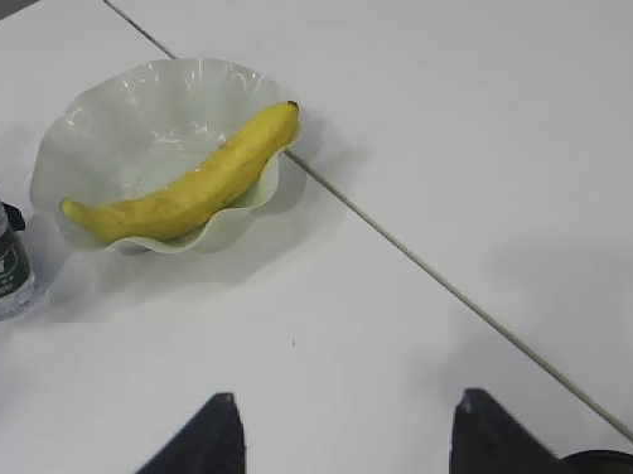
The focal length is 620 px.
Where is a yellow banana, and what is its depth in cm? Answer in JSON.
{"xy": [168, 213], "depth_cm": 49.7}
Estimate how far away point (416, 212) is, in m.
0.516
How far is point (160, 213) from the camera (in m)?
0.496
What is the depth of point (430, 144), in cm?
55.8
